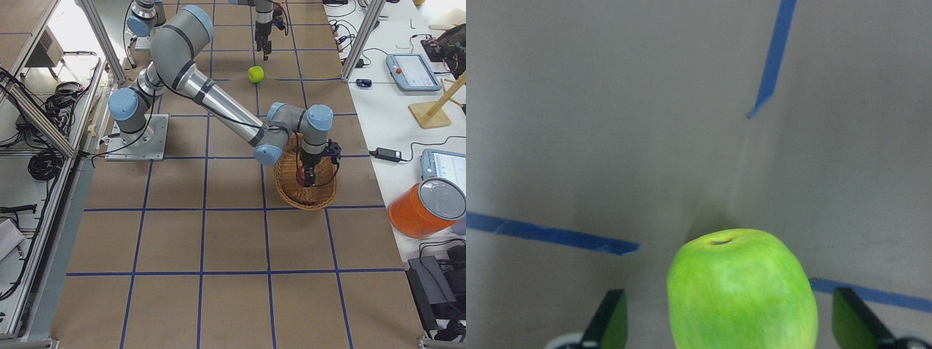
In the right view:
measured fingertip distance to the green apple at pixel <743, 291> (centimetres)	0.8
